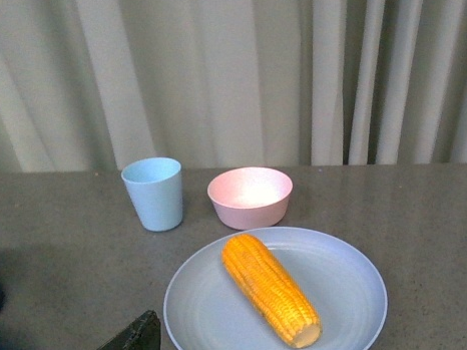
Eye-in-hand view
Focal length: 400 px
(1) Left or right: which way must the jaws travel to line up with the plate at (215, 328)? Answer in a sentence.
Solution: The plate is positioned to the gripper's left.
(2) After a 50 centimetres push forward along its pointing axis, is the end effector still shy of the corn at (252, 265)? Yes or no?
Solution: No
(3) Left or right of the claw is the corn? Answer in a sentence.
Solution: In this image, the corn sits on the gripper's left.
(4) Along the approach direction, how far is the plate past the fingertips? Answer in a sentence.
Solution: The plate lies ahead of the gripper tips, along the gripper axis, by 21.8 centimetres.
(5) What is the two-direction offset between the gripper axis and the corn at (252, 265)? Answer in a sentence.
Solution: Aligning the claw with the corn at (252, 265) in the gripper's frame takes 4.9 centimetres left and 16.7 centimetres down.
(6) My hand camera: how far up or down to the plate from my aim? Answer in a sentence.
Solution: To line the gripper up with the plate in its own frame, it must move 21.3 centimetres down.
